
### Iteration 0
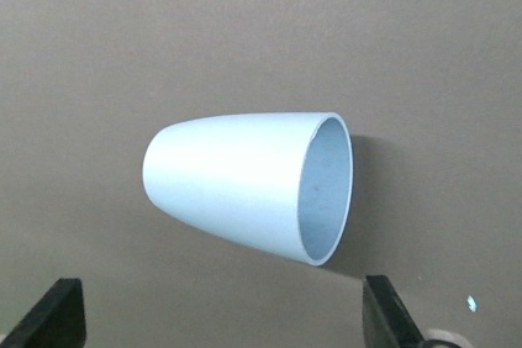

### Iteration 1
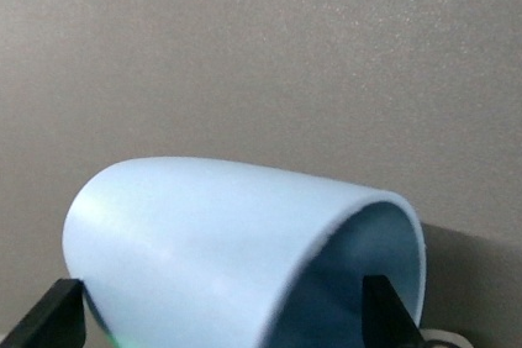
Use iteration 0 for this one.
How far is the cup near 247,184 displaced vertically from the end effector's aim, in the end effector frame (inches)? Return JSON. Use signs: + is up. {"up_in": 1.1}
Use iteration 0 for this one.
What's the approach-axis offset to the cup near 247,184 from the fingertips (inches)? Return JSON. {"value_in": 2.7}
